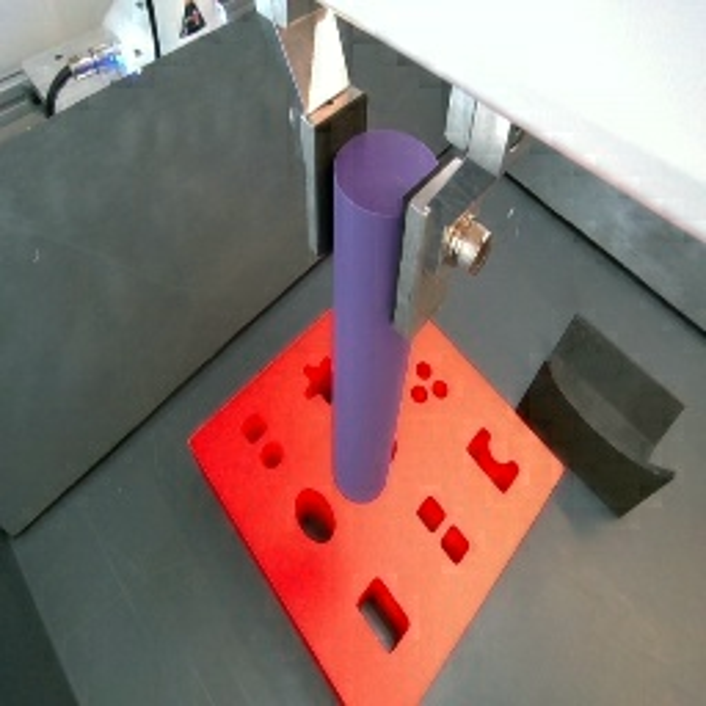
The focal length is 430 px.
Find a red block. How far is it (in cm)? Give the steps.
Location: (417, 541)
Endpoints: (276, 593), (494, 395)
Span in the image = √((494 - 276)² + (593 - 395)²) = 294 px
Physical span ≈ 22.5 cm
Depth = focal length · physical span / span in the image = 430 · 22.5 / 294 = 32.9 cm
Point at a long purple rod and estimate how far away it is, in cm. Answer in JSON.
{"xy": [368, 332], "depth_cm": 15.7}
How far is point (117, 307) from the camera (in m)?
0.387
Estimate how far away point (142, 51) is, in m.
0.538
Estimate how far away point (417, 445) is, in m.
0.367
